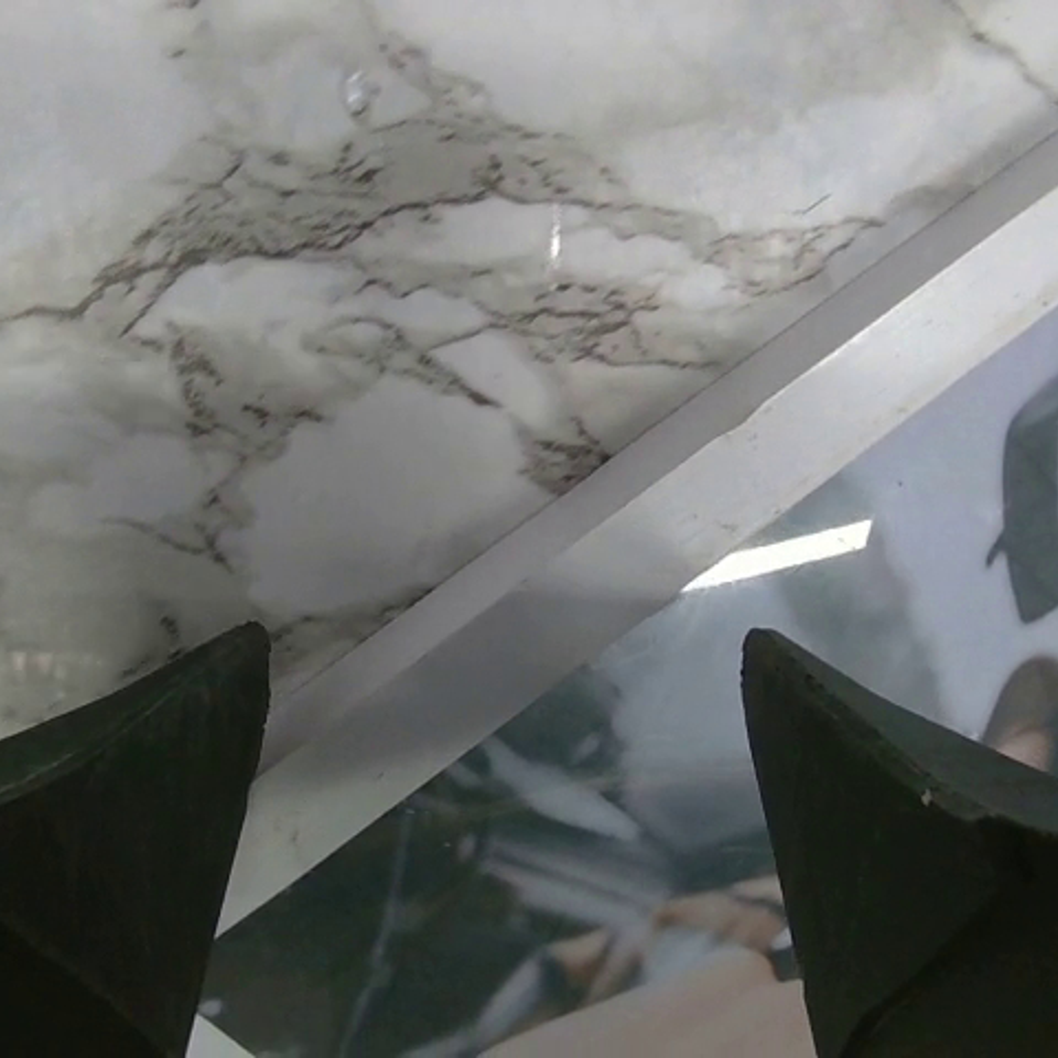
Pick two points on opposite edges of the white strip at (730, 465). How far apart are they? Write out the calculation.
Actual span ≈ 2.6 cm
Edge pixels: (685, 405), (770, 518)
Span in pixels = sqrt((770 - 685)^2 + (518 - 405)^2) = 141 px
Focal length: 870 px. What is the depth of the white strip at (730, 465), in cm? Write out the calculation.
Depth = focal length * actual span / span in pixels = 870 * 2.6 / 141 = 16.0 cm
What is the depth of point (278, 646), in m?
0.157
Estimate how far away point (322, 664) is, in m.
0.160
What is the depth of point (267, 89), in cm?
13.0
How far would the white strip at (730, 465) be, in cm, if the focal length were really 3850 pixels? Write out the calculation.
Depth = focal length * actual span / span in pixels = 3850 * 2.6 / 141 = 71.0 cm
